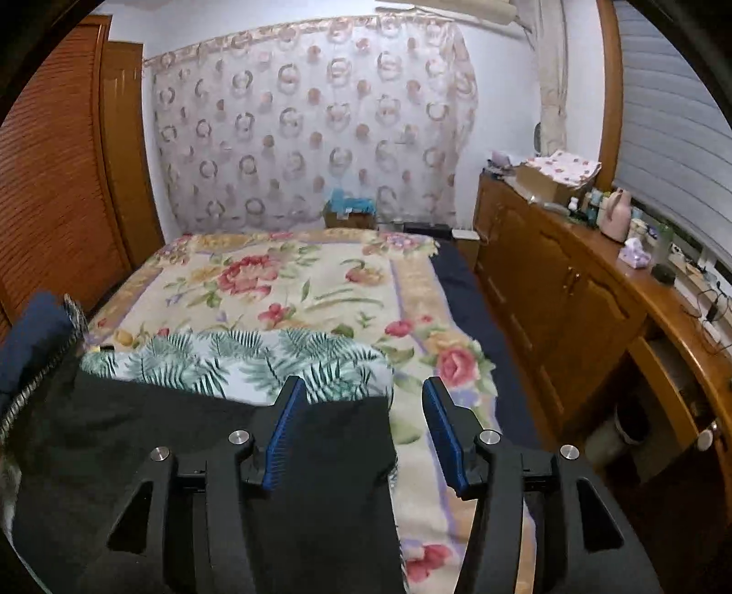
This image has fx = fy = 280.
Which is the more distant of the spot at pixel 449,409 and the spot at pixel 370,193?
The spot at pixel 370,193
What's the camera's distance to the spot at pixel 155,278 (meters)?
0.83 m
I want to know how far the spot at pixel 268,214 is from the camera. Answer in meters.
1.85 m
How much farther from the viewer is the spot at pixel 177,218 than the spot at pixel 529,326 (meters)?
0.55 m
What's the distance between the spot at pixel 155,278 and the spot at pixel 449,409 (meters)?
1.10 m
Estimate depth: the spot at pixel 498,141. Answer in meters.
1.59 m
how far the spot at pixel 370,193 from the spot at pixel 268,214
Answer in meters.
0.73 m
